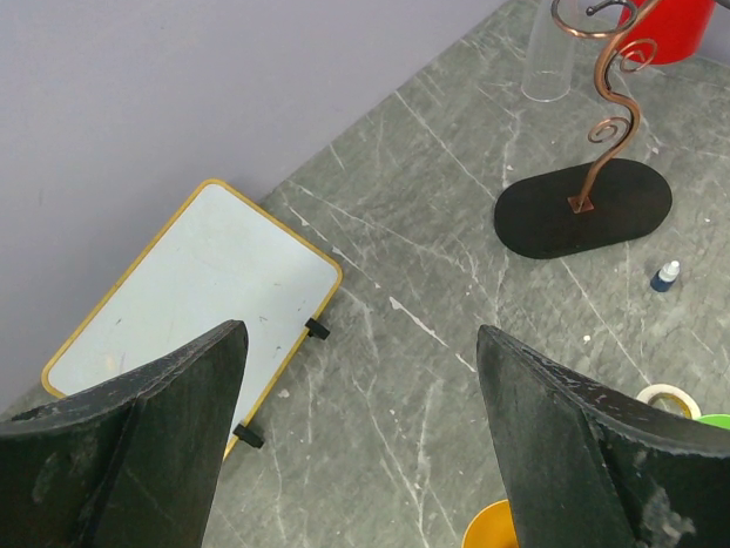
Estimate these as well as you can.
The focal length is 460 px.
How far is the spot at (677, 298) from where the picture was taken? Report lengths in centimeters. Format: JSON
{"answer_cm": 52.5}
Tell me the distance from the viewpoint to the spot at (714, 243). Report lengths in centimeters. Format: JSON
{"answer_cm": 54.8}
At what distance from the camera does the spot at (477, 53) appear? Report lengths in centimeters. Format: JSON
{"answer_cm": 78.5}
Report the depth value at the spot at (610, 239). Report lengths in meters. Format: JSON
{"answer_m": 0.564}
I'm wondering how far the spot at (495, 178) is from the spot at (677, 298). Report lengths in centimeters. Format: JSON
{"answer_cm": 27.2}
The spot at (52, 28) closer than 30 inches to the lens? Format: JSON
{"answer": true}
